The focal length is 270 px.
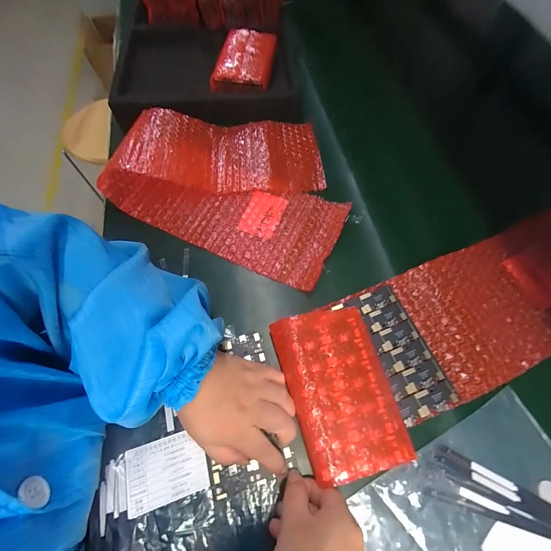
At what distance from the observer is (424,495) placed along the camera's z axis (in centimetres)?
23.9

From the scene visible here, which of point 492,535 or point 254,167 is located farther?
point 254,167

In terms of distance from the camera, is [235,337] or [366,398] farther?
[235,337]

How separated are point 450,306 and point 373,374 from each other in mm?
125

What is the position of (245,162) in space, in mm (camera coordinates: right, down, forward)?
(-44, -165, 401)

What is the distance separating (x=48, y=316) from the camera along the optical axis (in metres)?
0.202

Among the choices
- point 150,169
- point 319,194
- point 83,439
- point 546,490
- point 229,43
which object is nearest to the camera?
point 83,439

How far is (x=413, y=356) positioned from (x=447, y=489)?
115mm

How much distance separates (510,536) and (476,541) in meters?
0.028

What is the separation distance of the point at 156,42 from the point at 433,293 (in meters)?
0.619

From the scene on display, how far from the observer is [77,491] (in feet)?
0.654

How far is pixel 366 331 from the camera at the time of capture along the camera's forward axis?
291 millimetres

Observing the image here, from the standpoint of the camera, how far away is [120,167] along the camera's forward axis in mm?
342

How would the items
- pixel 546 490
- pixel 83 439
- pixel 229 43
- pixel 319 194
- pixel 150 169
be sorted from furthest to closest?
pixel 229 43 → pixel 319 194 → pixel 150 169 → pixel 546 490 → pixel 83 439

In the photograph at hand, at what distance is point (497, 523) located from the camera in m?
0.230

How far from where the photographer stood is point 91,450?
221 millimetres

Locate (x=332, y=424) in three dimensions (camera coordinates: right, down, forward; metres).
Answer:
(0.051, 0.130, 0.240)

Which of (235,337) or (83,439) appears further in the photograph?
(235,337)

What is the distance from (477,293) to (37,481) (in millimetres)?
431

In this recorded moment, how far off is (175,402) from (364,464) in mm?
167

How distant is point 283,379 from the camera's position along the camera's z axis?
266 mm

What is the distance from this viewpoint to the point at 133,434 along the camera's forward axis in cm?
25.6

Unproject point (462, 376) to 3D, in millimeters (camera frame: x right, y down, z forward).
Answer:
(191, 103, 279)
